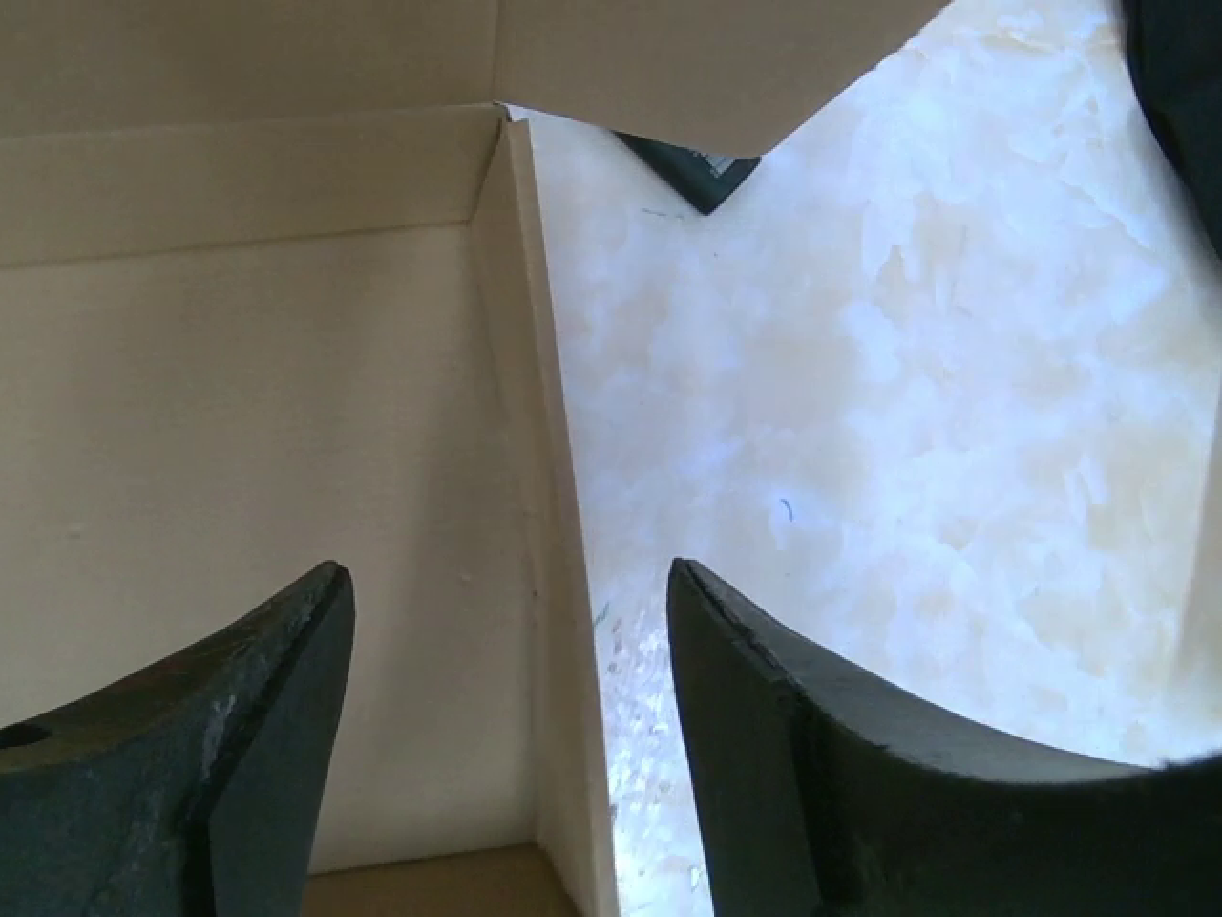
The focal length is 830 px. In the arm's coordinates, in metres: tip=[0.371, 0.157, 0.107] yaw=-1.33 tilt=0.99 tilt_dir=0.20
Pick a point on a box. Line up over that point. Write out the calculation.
Box: at (140, 354)
Going straight down, the gripper lands at: (496, 573)
Gap right in the picture ≈ -0.100 m
Gap up in the picture ≈ 0.061 m
Picture right, in the arm's axes = (cos(yaw), sin(yaw)) = (cos(-1.33), sin(-1.33)) = (0.238, -0.971)
Picture up, in the arm's axes = (-sin(yaw), cos(yaw)) = (0.971, 0.238)
Move = gap right × picture right + gap up × picture up = -0.100 × (0.238, -0.971) + 0.061 × (0.971, 0.238) = (0.035, 0.112) m
New position = tip + move = (0.371, 0.157) + (0.035, 0.112) = (0.406, 0.269) m
Distance to move = √(0.035² + 0.112²) = 0.117 m
Lined up already (within 0.02 m)? 0.117 ≥ 0.02, so no
